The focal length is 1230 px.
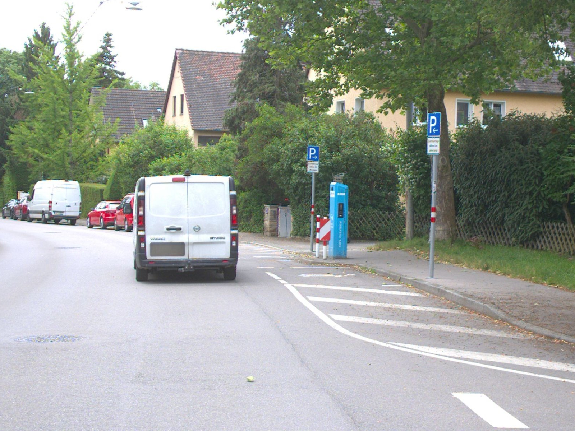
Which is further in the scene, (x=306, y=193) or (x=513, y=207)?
(x=306, y=193)

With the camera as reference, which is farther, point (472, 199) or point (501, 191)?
point (472, 199)

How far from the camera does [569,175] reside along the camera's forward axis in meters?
29.6

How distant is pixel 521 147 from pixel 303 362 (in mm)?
20450

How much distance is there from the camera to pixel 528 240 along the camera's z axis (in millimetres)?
30811

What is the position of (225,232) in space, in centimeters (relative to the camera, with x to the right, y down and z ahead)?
(-108, 30, 2146)

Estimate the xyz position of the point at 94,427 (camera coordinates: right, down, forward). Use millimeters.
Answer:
(-1298, 1416, 8269)

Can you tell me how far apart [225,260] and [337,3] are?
12335mm

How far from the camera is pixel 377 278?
2405 centimetres

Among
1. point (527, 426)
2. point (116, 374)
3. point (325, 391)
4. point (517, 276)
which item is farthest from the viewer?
point (517, 276)

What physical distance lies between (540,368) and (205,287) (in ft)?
33.9

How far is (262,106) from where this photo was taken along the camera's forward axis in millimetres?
47948

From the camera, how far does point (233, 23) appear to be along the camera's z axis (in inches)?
1310

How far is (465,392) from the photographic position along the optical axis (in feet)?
33.0

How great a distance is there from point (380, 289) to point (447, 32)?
8.92 m

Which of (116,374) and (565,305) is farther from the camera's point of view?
(565,305)

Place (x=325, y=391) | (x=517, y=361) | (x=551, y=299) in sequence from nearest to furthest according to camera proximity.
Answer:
1. (x=325, y=391)
2. (x=517, y=361)
3. (x=551, y=299)

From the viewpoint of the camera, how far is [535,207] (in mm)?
30463

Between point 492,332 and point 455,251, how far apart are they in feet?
46.7

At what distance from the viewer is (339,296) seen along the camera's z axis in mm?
19726

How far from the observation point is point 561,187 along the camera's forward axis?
29.9 m

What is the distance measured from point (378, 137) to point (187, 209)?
72.2 ft

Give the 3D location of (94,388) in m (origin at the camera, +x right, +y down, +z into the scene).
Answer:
(-1.56, 1.39, 9.95)
